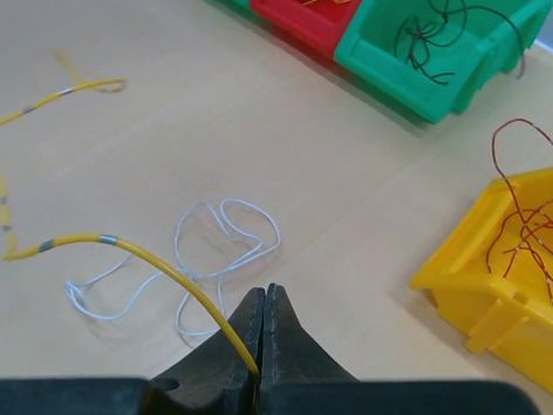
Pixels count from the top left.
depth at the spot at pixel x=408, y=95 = 40.6 cm
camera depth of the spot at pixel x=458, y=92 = 38.5 cm
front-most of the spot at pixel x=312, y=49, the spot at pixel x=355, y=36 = the spot at pixel x=355, y=36
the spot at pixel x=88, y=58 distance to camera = 49.1 cm
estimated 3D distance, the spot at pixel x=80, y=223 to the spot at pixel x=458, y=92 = 32.4 cm
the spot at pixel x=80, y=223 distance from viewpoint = 36.6 cm
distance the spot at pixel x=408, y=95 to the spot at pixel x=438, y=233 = 12.7 cm
